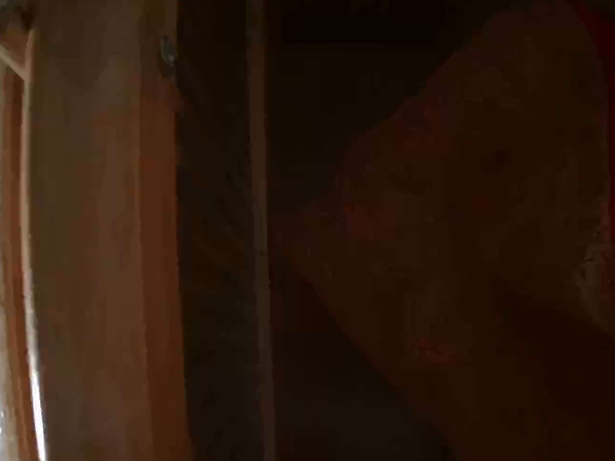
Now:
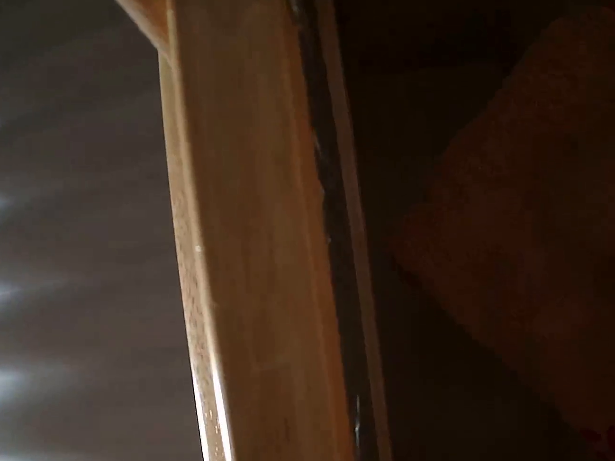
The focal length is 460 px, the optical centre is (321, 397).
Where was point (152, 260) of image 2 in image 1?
hidden
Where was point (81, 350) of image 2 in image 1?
out of view
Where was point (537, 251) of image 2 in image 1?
[448, 279]
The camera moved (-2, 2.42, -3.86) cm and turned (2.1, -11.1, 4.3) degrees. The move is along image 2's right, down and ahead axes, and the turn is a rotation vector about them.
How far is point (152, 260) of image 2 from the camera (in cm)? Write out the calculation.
Match in image 1: hidden, so can't triangulate
Depth: about 102.9 cm
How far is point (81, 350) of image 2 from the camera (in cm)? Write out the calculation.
Match in image 1: out of view, so can't triangulate
Depth: about 109.4 cm
